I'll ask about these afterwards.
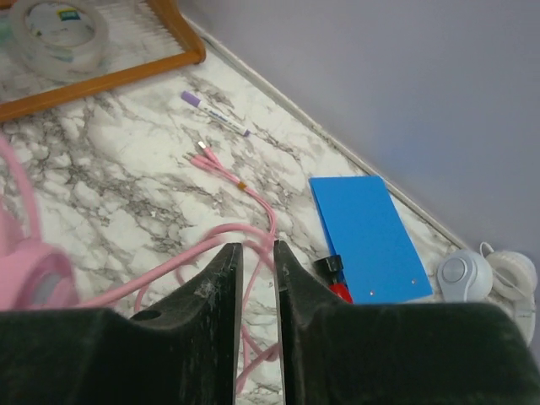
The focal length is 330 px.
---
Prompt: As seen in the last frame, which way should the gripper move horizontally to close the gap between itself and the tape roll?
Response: left

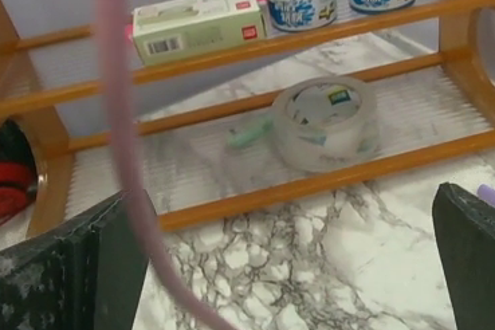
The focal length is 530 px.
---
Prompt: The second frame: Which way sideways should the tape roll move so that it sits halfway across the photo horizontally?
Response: left

